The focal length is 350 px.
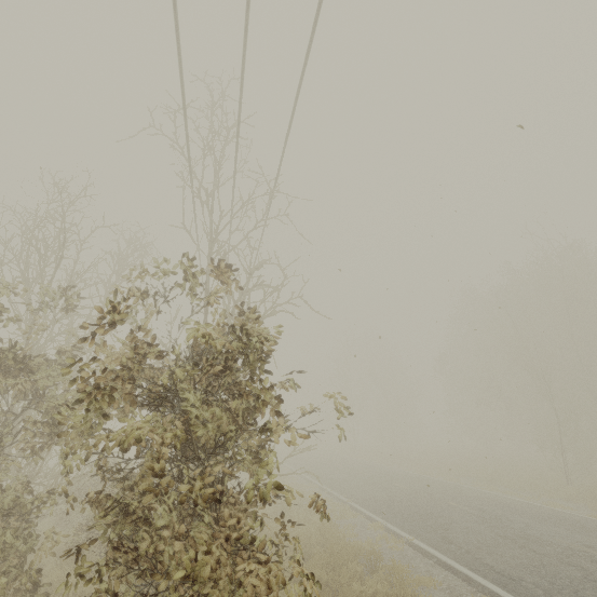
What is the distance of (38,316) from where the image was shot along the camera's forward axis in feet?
20.5

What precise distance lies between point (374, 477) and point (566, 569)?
556 inches

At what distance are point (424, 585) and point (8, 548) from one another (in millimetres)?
8296

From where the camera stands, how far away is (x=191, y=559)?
319cm

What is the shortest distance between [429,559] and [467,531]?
238 cm

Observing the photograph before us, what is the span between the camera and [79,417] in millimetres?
3028

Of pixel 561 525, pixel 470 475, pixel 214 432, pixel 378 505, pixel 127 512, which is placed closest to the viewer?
pixel 214 432

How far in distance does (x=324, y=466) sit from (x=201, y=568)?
26.4m

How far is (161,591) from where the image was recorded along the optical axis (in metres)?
3.06

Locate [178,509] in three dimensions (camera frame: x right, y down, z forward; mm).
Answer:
(-1364, 2395, 4085)

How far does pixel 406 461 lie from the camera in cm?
2979

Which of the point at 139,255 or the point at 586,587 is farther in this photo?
the point at 139,255

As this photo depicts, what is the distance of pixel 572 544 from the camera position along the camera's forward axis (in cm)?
970

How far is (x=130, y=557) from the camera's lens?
11.1 feet

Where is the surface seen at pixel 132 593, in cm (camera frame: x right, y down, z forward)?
(-159, 281, 347)

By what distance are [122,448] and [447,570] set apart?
956 cm

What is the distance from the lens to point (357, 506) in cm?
1502

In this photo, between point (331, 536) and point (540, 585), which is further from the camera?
point (331, 536)

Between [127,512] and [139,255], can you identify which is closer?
[127,512]

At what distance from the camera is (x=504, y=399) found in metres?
30.2

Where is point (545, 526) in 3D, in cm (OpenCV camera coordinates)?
(797, 732, 1139)

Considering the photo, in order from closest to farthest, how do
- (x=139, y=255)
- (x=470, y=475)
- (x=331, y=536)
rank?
1. (x=331, y=536)
2. (x=139, y=255)
3. (x=470, y=475)
